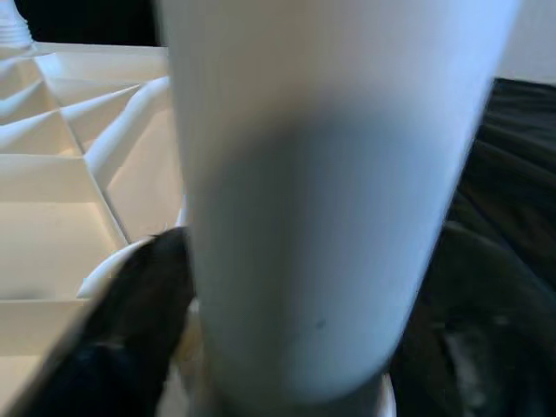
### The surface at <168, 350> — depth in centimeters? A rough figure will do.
7 centimeters

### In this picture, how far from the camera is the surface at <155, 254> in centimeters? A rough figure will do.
7 centimeters

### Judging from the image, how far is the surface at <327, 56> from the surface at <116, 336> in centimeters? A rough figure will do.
6 centimeters

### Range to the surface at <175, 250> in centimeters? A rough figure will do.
8 centimeters

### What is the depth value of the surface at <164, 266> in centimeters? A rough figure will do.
7 centimeters

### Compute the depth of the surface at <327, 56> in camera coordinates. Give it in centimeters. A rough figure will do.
4 centimeters

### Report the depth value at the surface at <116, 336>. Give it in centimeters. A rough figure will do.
6 centimeters

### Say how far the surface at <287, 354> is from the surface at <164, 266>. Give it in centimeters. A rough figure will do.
3 centimeters

